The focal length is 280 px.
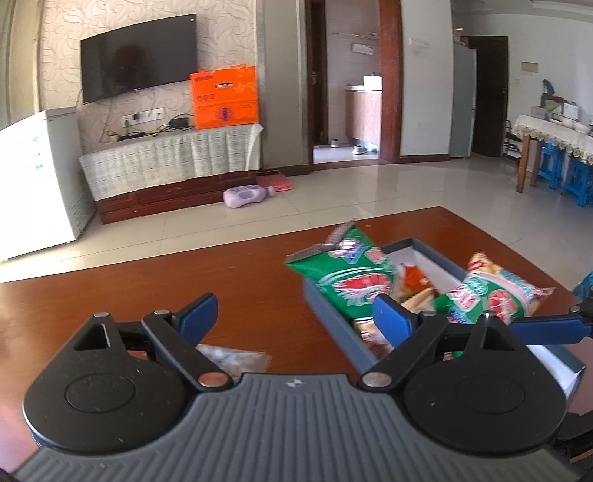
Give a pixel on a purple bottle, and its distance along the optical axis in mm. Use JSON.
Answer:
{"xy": [247, 195], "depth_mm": 1735}

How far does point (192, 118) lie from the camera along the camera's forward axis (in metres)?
1.899

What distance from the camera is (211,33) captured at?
163.8 cm

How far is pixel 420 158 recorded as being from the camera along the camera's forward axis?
2793 millimetres

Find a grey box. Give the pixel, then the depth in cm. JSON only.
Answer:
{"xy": [330, 315], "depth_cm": 25.9}

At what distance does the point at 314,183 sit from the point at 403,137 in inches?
48.94

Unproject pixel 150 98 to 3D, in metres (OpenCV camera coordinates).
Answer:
(-1.102, -1.009, 1.708)

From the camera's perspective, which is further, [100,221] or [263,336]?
[100,221]

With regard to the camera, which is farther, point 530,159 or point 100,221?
point 530,159

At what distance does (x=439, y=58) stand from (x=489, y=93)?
6.045 feet

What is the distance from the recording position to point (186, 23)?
147.5 cm

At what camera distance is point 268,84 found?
1936 mm

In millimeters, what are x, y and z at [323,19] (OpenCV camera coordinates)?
(351, -2800, 2841)

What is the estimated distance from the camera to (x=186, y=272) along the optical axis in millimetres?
379

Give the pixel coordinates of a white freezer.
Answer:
(33, 178)

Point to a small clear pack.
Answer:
(234, 358)

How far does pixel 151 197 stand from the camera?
1669mm

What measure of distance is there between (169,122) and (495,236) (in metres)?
2.340

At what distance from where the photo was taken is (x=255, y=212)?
5.537ft

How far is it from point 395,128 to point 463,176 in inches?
33.52

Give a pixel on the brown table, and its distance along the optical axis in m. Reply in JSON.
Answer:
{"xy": [148, 282], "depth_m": 0.356}

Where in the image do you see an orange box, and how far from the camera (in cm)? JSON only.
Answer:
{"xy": [224, 96], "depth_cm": 153.1}

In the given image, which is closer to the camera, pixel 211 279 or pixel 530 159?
pixel 211 279
